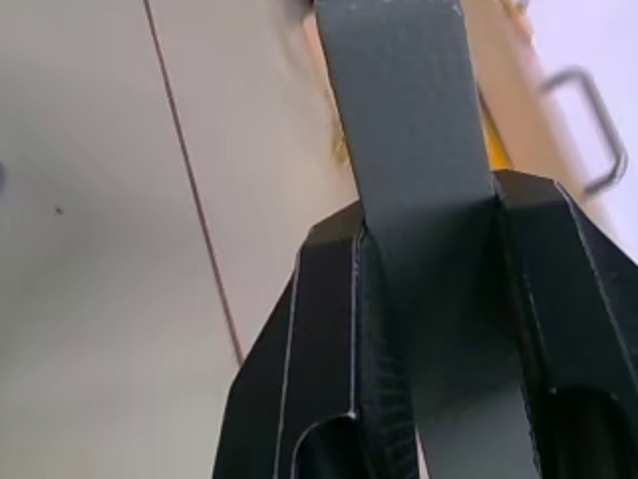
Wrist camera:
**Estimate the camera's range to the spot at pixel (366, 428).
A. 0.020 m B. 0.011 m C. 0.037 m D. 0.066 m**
D. 0.066 m

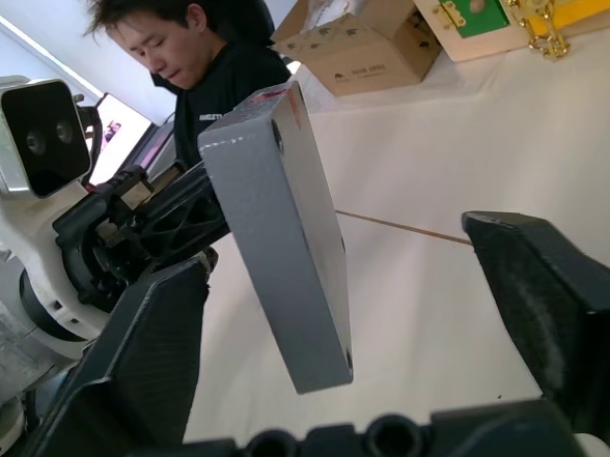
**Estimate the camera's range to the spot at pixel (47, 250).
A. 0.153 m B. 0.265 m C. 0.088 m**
A. 0.153 m

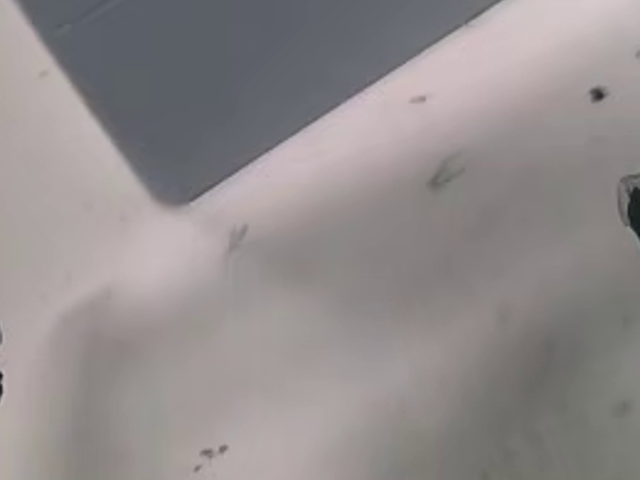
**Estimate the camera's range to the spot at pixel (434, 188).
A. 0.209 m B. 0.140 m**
B. 0.140 m

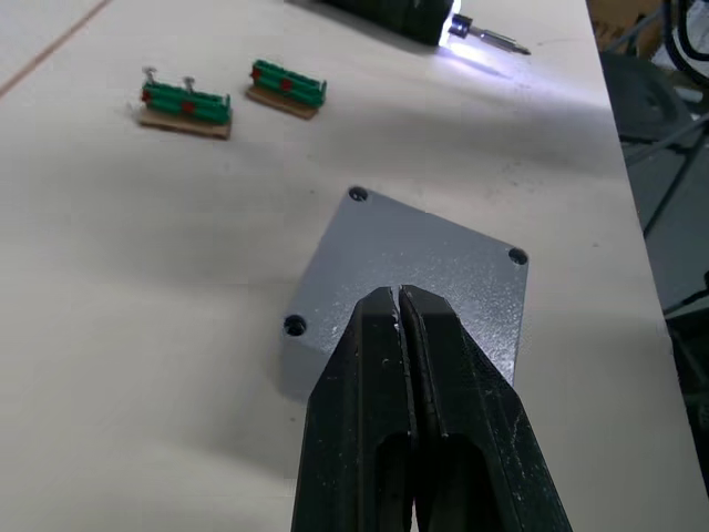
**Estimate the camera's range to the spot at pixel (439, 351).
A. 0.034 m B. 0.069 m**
B. 0.069 m

